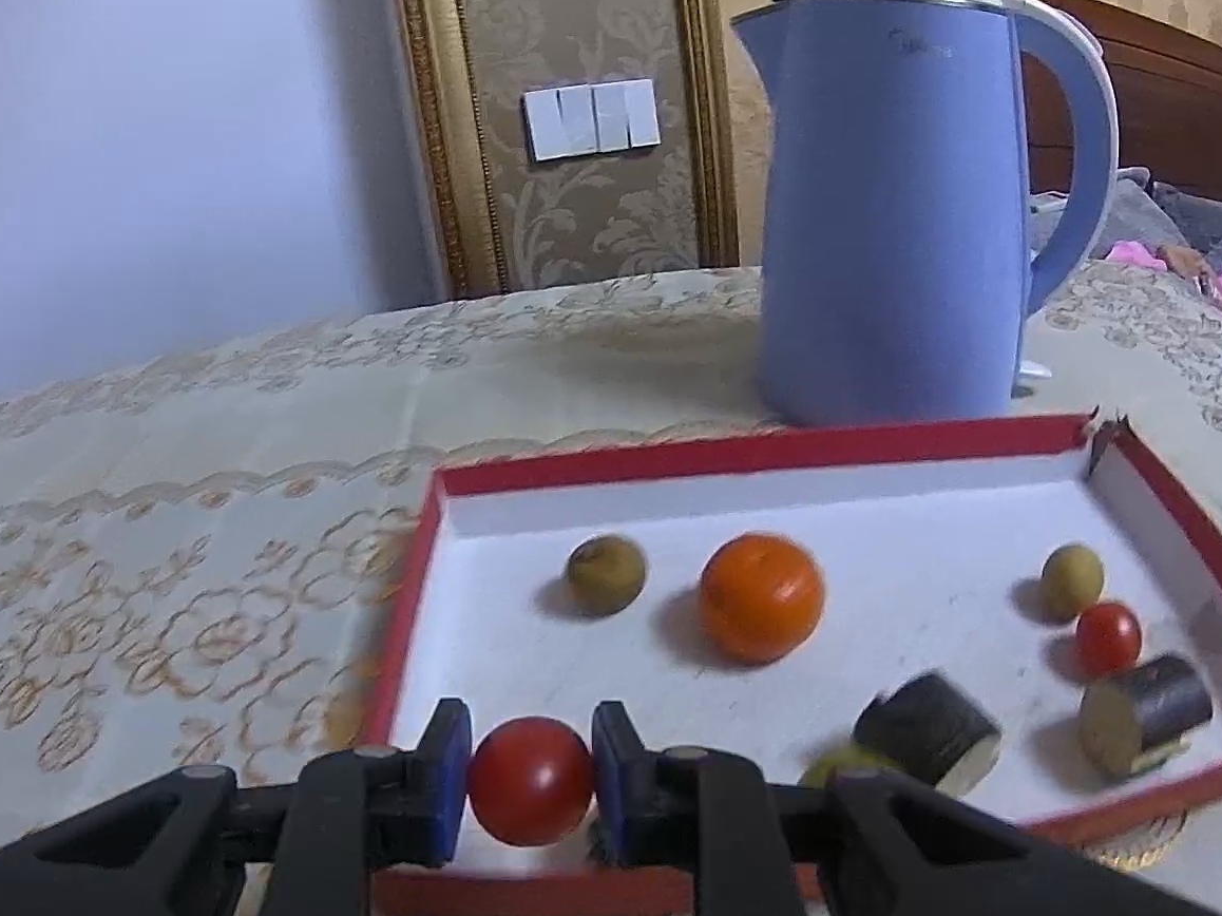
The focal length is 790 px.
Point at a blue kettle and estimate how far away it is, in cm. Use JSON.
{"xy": [903, 284], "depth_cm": 33.0}
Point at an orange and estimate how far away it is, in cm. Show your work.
Location: (762, 584)
Edges: (714, 642), (805, 550)
Size in pixels = √((805 − 714)² + (642 − 550)²) = 129 px
Real size ≈ 4.4 cm
Depth = focal length × real size / size in pixels = 790 × 4.4 / 129 = 26.9 cm
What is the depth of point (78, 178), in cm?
80.9
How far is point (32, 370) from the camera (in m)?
0.903
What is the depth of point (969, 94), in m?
0.280
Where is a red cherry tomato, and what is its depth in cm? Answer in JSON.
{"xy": [534, 769], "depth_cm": 12.2}
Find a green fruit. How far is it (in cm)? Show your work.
Location: (604, 570)
Edges: (571, 592), (643, 555)
Size in pixels = √((643 − 571)² + (592 − 555)²) = 81 px
Real size ≈ 2.9 cm
Depth = focal length × real size / size in pixels = 790 × 2.9 / 81 = 28.3 cm
